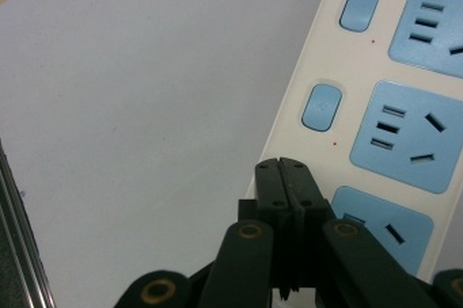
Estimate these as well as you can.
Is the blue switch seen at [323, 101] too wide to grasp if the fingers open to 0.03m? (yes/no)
no

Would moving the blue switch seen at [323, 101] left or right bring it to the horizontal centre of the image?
left

